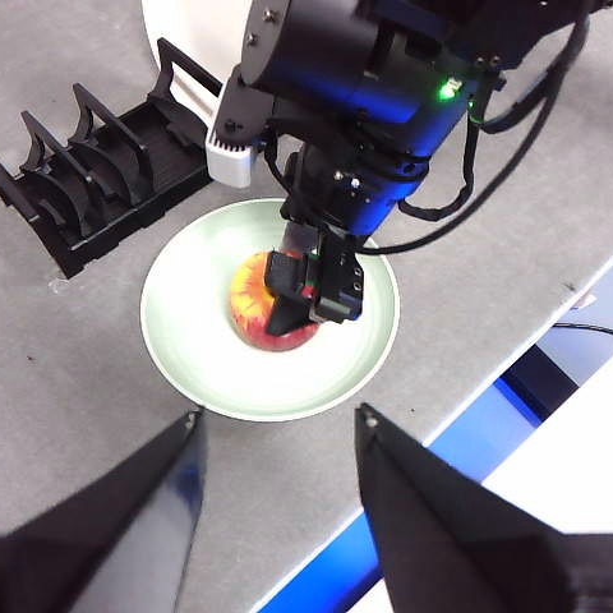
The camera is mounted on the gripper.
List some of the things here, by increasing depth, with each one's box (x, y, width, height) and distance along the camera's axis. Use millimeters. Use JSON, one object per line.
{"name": "red yellow apple", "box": [229, 252, 90, 99], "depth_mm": 427}
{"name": "light green plate", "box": [140, 199, 260, 222], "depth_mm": 462}

